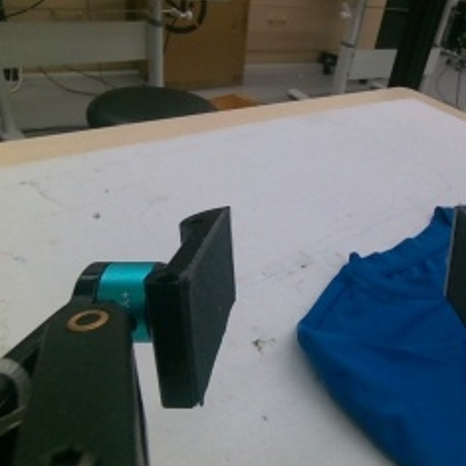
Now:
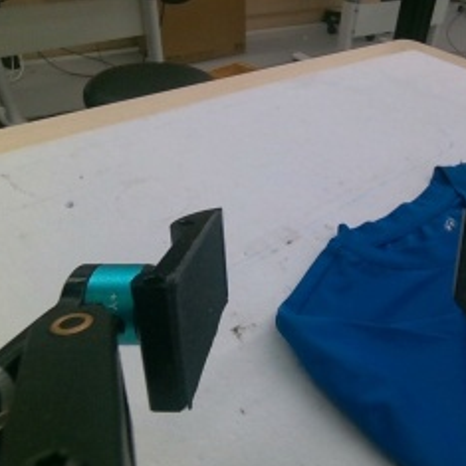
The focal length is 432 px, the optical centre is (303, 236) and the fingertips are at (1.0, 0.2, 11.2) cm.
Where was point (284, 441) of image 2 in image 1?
[304, 446]
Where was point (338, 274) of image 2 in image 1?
[350, 298]
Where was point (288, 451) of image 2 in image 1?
[307, 455]
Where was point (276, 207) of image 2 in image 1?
[291, 233]
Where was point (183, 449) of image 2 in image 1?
[211, 449]
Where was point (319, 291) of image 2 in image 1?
[334, 311]
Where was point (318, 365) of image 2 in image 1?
[335, 379]
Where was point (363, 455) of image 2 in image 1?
[376, 462]
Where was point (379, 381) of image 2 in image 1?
[392, 395]
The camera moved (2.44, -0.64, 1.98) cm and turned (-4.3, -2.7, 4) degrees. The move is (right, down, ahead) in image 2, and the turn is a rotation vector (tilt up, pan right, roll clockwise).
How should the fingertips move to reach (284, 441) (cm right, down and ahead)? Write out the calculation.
Same point in image 1: (304, 446)
Lens distortion: small
Without the rotation = (304, 446) rotated by (4.3, 2.7, -4) degrees = (337, 406)
Shift in x = 337 − 284 = 53 px
Pixels from centre = 337 − 303 = 34 px
Depth = (focal length × move right − pixels from centre × move ahead) / shift = (432 × 2.44 − 34 × 1.98) / 53 = (1054.08 − 67.32) / 53 = 986.76 / 53 = 18.6 cm
Right of the camera = (x − centre x) × depth / focal length = (284 − 303) × 18.6 / 432 = -0.8 cm
Down from the camera = (y − centre y) × depth / focal length = (441 − 236) × 18.6 / 432 = 8.8 cm
Offset = (right, down, depth) − fingertips = (-0.8, 8.8, 18.6) − (1.0, 0.2, 11.2) = (-1.8, 8.6, 7.4) cm
Would closing now pinch that exact spot? no
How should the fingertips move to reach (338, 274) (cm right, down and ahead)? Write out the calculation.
Same point in image 1: (350, 298)
Lens distortion: small
Without the rotation = (350, 298) rotated by (4.3, 2.7, -4) degrees = (373, 261)
Shift in x = 373 − 338 = 35 px
Pixels from centre = 373 − 303 = 70 px
Depth = (focal length × move right − pixels from centre × move ahead) / shift = (432 × 2.44 − 70 × 1.98) / 35 = (1054.08 − 138.6) / 35 = 915.48 / 35 = 26.2 cm
Right of the camera = (x − centre x) × depth / focal length = (338 − 303) × 26.2 / 432 = 2.1 cm
Down from the camera = (y − centre y) × depth / focal length = (274 − 236) × 26.2 / 432 = 2.3 cm
Offset = (right, down, depth) − fingertips = (2.1, 2.3, 26.2) − (1.0, 0.2, 11.2) = (1.1, 2.1, 15.0) cm
Would closing now pinch that exact spot? no
